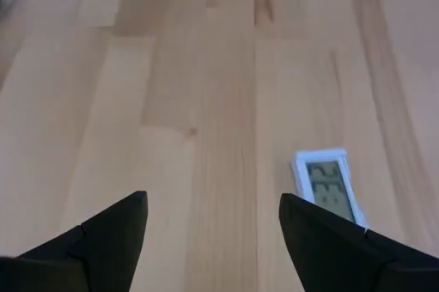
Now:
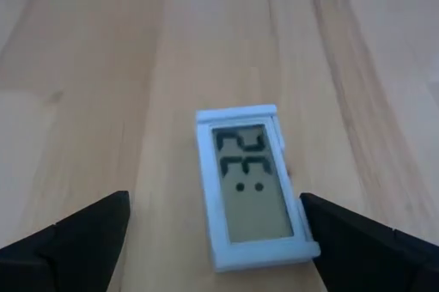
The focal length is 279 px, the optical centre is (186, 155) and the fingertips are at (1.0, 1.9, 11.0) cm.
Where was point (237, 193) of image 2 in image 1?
[323, 203]
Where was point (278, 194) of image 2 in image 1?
[348, 205]
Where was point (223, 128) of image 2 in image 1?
[312, 163]
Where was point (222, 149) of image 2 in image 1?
[312, 175]
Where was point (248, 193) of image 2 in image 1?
[330, 204]
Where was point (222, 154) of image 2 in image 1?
[312, 179]
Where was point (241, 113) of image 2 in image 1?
[323, 154]
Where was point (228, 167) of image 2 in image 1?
[317, 187]
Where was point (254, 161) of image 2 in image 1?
[332, 184]
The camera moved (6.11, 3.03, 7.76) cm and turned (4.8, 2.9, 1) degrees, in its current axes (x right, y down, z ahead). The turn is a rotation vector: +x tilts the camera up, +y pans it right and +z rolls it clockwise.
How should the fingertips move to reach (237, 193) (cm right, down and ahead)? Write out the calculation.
Match in image 1: (323, 203)
Lens distortion: small
With the camera's turn undone = (323, 203) rotated by (-4.8, -2.9, -1) degrees = (309, 224)
Disparity in x = 309 - 237 = 72 px
Pixels from centre = 309 - 186 = 123 px
Depth = (focal length * move right - pixels from centre * move ahead) / disparity = (279 * 6.11 - 123 * 7.76) / 72 = (1704.69 - 954.48) / 72 = 750.21 / 72 = 10.4 cm
Right of the camera = (x - centre x) * depth / focal length = (237 - 186) * 10.4 / 279 = 1.9 cm
Down from the camera = (y - centre y) * depth / focal length = (193 - 155) * 10.4 / 279 = 1.4 cm
Offset = (right, down, depth) - fingertips = (1.9, 1.4, 10.4) - (1.0, 1.9, 11.0) = (0.9, -0.5, -0.6) cm
Between the fingers? yes
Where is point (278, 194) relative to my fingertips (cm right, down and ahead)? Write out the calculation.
Match in image 1: (348, 205)
Lens distortion: small
With the camera's turn undone = (348, 205) rotated by (-4.8, -2.9, -1) degrees = (333, 225)
Disparity in x = 333 - 278 = 55 px
Pixels from centre = 333 - 186 = 147 px
Depth = (focal length * move right - pixels from centre * move ahead) / disparity = (279 * 6.11 - 147 * 7.76) / 55 = (1704.69 - 1140.72) / 55 = 563.97 / 55 = 10.3 cm
Right of the camera = (x - centre x) * depth / focal length = (278 - 186) * 10.3 / 279 = 3.4 cm
Down from the camera = (y - centre y) * depth / focal length = (194 - 155) * 10.3 / 279 = 1.4 cm
Offset = (right, down, depth) - fingertips = (3.4, 1.4, 10.3) - (1.0, 1.9, 11.0) = (2.4, -0.5, -0.7) cm
Between the fingers? maybe
